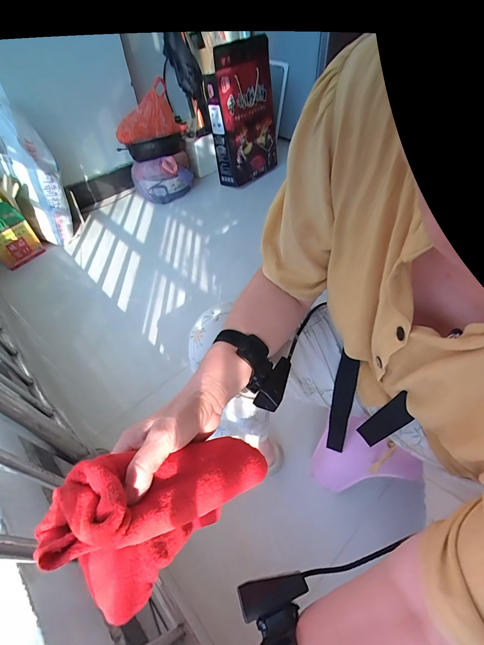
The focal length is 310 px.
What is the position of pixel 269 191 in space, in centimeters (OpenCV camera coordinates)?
(15.0, -71.0, 169.9)

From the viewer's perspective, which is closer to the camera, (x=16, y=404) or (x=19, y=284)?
(x=16, y=404)

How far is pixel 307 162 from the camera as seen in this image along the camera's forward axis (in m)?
0.289

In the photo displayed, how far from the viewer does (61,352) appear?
1.753 meters

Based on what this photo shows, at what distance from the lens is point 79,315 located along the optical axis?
5.716 feet

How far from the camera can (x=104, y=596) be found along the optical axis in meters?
0.252

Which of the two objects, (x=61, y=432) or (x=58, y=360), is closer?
(x=61, y=432)

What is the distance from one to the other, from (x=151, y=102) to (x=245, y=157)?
1.580 feet

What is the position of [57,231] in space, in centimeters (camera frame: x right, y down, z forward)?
(-79.4, -38.9, 135.3)

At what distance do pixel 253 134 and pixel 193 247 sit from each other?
2.289 feet

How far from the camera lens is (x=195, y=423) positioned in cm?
29.7

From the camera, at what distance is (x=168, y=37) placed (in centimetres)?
137.1

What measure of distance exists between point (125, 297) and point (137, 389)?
119.5 cm

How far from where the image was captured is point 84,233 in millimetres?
1431

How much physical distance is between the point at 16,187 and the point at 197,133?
91.2 cm

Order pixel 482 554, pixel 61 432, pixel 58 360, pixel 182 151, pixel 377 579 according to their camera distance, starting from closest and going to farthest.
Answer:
pixel 482 554, pixel 377 579, pixel 61 432, pixel 182 151, pixel 58 360

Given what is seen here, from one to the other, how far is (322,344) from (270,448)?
352mm

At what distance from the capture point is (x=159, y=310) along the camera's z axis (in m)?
1.111

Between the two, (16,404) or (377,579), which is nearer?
(377,579)

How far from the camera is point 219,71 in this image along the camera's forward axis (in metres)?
1.334

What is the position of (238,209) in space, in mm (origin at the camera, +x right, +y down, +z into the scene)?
(-15, -558, 1557)

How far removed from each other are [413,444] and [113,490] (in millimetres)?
366

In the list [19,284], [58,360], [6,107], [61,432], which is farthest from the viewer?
[58,360]
